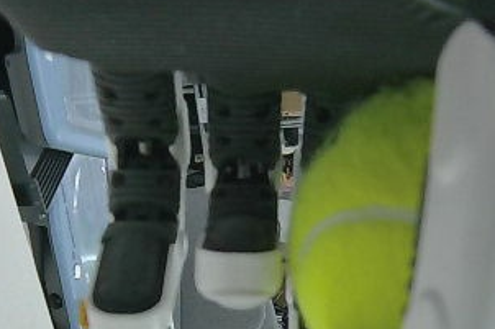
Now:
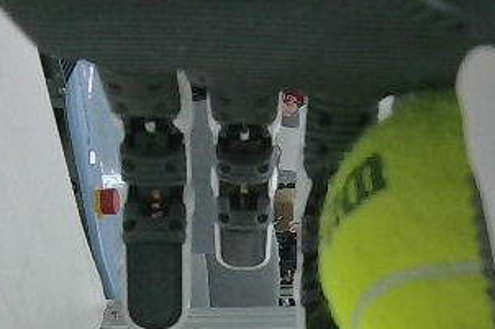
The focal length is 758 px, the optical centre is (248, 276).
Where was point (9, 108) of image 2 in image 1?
out of view
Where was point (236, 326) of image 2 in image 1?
out of view
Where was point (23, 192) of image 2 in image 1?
out of view
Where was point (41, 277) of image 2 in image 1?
out of view
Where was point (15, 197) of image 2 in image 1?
out of view
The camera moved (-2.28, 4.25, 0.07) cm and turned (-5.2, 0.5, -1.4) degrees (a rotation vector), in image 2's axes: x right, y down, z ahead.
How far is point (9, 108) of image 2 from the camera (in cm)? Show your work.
Match in image 1: out of view, so can't triangulate
Depth ≈ 46.7 cm
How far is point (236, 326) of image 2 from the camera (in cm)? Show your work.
Match in image 1: out of view, so can't triangulate
Depth ≈ 63.3 cm
